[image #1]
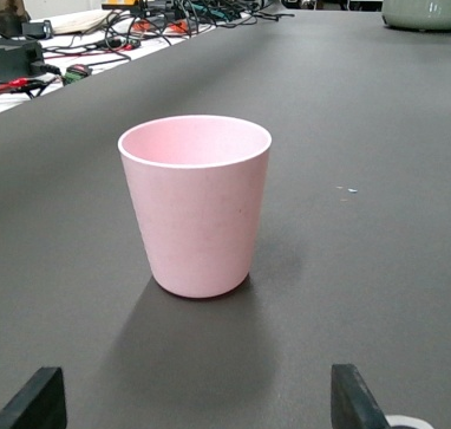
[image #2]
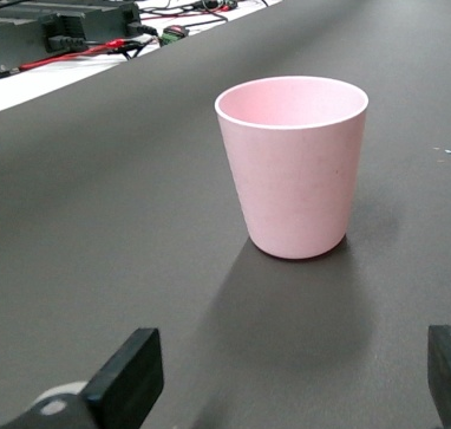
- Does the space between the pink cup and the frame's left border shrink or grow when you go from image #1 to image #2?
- grow
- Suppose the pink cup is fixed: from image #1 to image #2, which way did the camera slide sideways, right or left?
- left
